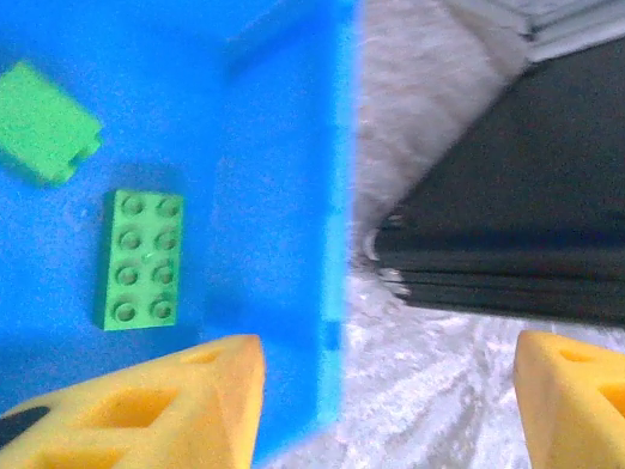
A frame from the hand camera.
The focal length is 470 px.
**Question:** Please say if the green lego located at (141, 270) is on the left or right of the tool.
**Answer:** left

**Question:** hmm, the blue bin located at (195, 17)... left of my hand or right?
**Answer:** left

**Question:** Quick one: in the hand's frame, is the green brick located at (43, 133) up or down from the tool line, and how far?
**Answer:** 8 mm up

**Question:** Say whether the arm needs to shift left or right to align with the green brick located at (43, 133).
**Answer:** left

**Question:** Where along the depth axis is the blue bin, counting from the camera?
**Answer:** approx. 253 mm

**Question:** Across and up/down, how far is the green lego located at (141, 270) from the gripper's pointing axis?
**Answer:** 115 mm left / 60 mm down

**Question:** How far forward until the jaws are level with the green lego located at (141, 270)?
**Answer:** approx. 110 mm

